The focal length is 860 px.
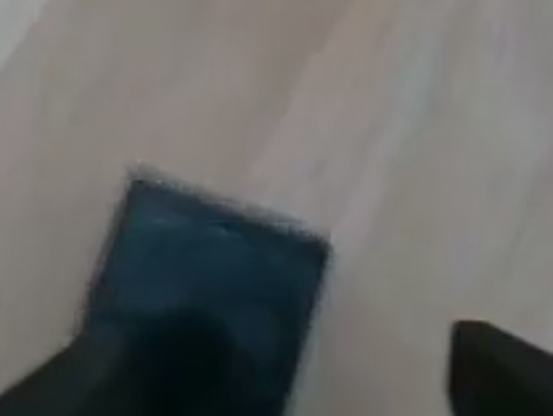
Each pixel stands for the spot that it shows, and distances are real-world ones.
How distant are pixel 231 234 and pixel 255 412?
0.03 meters

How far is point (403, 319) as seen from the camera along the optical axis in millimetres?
147

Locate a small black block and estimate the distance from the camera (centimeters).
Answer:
[202, 388], 11.9 centimeters

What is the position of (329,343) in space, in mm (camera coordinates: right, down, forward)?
(8, 22, 144)

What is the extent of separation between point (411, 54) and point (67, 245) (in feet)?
0.23

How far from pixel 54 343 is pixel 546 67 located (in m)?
0.10

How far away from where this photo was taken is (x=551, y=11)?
0.17 m

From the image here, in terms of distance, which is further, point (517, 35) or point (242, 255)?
point (517, 35)

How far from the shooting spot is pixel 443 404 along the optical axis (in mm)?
145

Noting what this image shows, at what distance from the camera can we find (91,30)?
0.490ft

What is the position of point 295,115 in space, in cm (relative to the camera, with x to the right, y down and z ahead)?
(0.3, -1.6, 15.2)

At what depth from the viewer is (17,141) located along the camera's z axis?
5.61 inches

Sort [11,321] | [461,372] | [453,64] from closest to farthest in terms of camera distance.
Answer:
[461,372]
[11,321]
[453,64]

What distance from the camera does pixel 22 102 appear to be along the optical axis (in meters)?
0.14

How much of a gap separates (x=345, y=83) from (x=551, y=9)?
0.04 meters

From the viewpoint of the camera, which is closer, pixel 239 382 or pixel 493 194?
pixel 239 382

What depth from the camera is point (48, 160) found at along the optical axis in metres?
0.14

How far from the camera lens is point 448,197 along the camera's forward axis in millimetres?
154
